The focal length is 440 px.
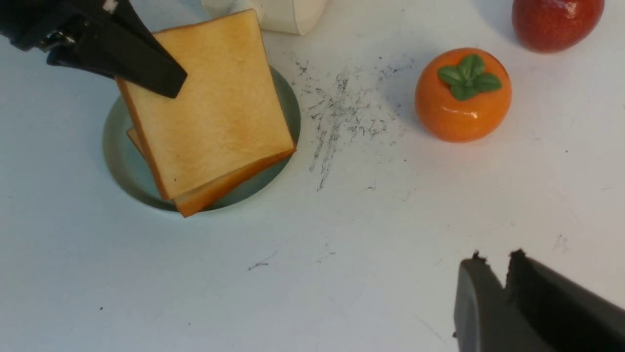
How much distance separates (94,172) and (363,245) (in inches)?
10.65

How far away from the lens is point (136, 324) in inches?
14.14

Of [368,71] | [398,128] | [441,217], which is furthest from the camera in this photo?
[368,71]

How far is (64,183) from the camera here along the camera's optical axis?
1.412 ft

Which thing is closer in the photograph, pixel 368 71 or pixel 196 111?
pixel 196 111

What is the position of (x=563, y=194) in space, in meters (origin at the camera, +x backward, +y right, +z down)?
(-0.391, 0.212, 0.009)

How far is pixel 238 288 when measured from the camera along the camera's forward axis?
1.207ft

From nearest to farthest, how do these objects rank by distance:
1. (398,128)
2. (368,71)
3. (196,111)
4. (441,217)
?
(196,111) → (441,217) → (398,128) → (368,71)

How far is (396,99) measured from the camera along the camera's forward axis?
0.457 m

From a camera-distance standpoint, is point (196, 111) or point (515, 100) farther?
point (515, 100)

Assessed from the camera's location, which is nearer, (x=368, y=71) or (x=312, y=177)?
(x=312, y=177)

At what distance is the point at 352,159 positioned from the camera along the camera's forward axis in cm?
42.4

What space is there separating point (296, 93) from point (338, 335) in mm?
251

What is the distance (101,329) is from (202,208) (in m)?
0.125

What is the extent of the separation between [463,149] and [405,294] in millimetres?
153

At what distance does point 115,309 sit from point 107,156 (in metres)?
0.144

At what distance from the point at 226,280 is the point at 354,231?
0.381 ft

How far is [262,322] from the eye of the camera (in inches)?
13.90

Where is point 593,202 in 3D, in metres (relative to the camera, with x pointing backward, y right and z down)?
(-0.386, 0.235, 0.016)

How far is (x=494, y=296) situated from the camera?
0.091m

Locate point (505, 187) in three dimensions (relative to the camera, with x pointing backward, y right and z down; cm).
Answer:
(-39.9, 16.5, 0.3)

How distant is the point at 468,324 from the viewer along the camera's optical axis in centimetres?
8.9

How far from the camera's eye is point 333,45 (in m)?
0.501
